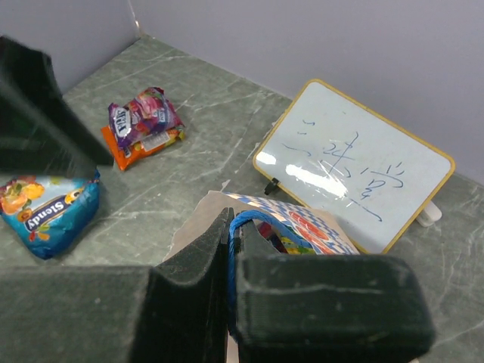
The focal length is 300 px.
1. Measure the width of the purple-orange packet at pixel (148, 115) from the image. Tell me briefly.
Around 13.1 cm, I'd say.
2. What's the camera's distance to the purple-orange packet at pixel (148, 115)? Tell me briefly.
Its depth is about 61.6 cm.
